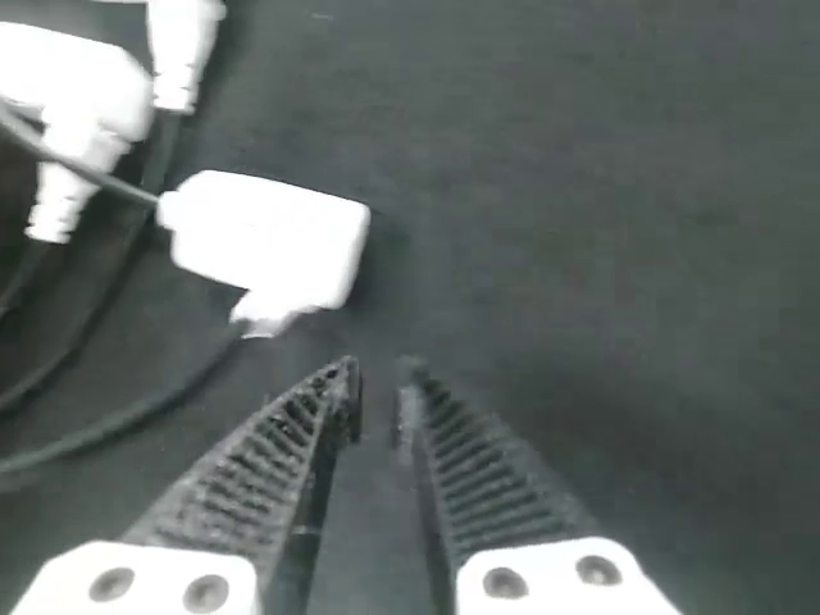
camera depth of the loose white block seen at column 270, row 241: 16 cm
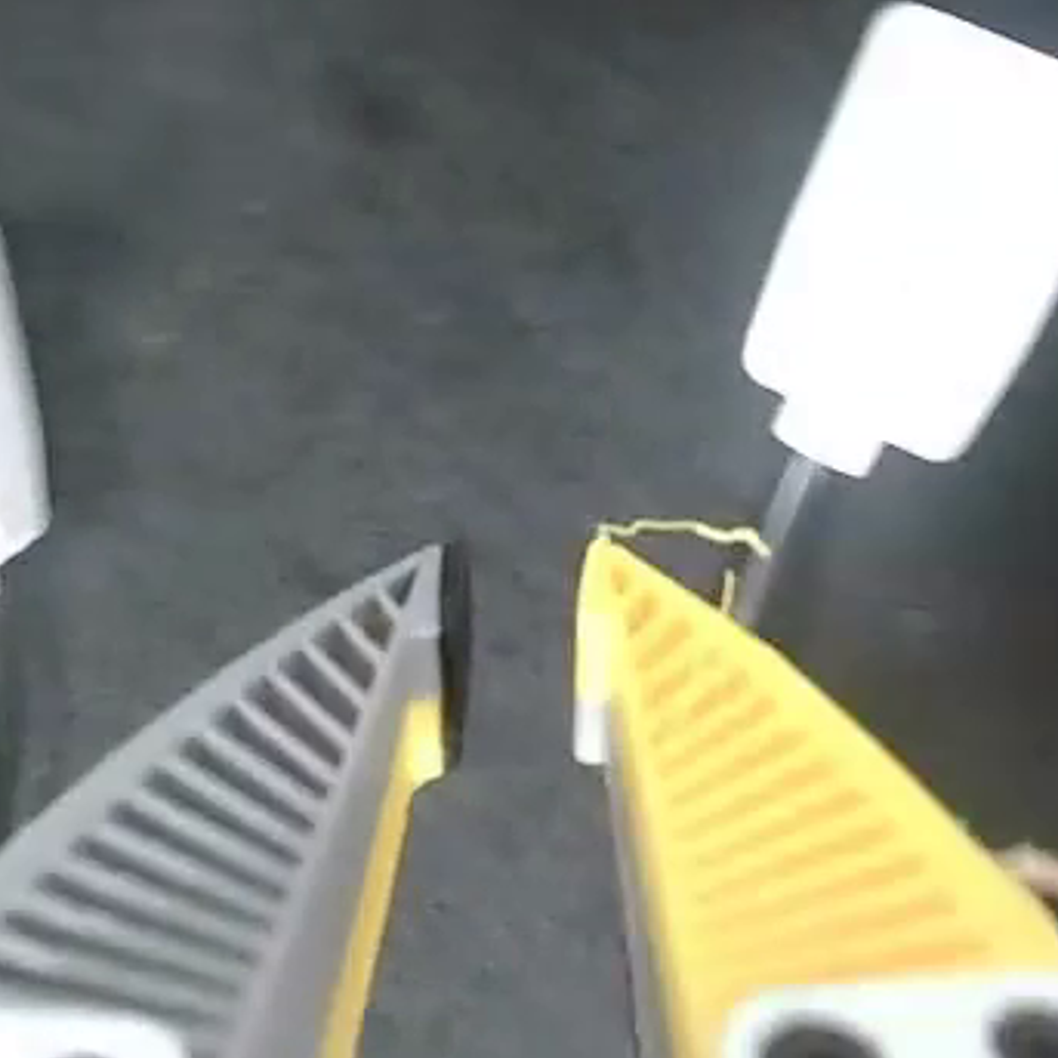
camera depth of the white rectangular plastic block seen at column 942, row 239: 18 cm
